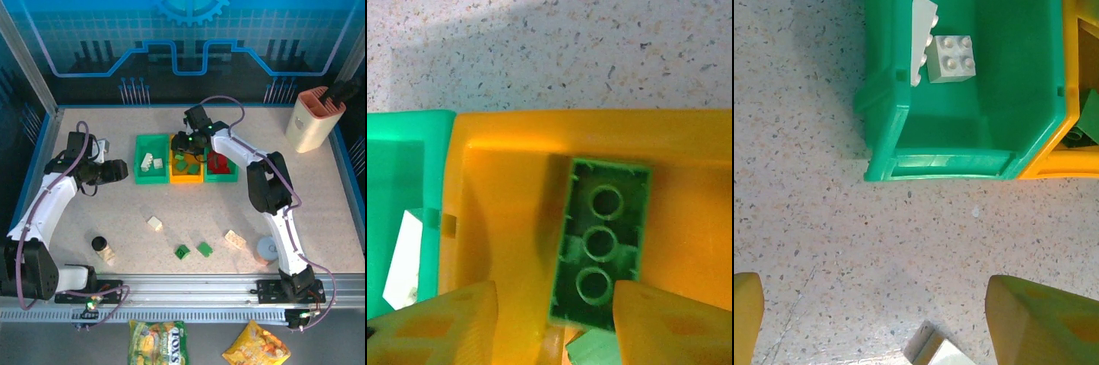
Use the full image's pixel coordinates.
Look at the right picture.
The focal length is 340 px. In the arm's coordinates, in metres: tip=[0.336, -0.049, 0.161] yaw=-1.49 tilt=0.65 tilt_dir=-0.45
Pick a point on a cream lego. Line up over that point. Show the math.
Cream lego: pixel (942, 358)
Where the gripper would land: (796, 234)
Gap right in the picture ≈ 0.108 m
Gap up in the picture ≈ -0.094 m
Picture right, in the arm's axes = (cos(yaw), sin(yaw)) = (cos(-1.49), sin(-1.49)) = (0.081, -0.997)
Picture up, in the arm's axes = (-sin(yaw), cos(yaw)) = (0.997, 0.081)
Move = gap right · picture right + gap up · picture up = 0.108 · (0.081, -0.997) + (-0.094) · (0.997, 0.081) = (-0.085, -0.115) m
Target = tip + move = (0.336, -0.049) + (-0.085, -0.115) = (0.251, -0.164) m
Length of the move = √((-0.085)² + (-0.115)²) = 0.143 m
Lined up before the move (within 0.02 m)? 0.143 ≥ 0.02, so no
